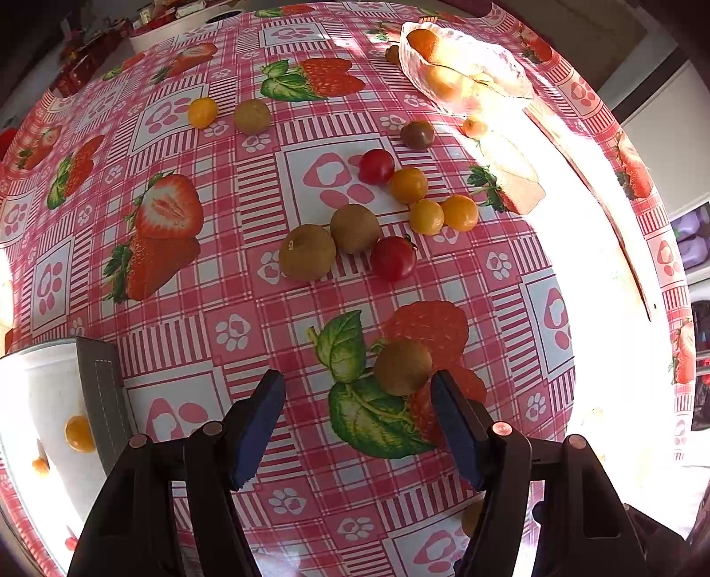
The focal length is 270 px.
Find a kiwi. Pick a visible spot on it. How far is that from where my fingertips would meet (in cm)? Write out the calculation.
Where the fingertips would meet: pixel (357, 374), depth ≈ 13.1 cm
Kiwi: pixel (403, 367), depth ≈ 11.3 cm
Ahead = object depth − fingertip depth = 11.3 − 13.1 = -1.8 cm
Right of the fingertips ≈ 2.0 cm
Down from the fingertips ≈ -0.7 cm
Total distance = √(ahead² + right² + down²) = √((-1.8)² + 2.0² + (-0.7)²) = 2.8 cm
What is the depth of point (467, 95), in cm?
15.0
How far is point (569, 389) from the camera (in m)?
0.142
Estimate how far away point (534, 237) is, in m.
0.161
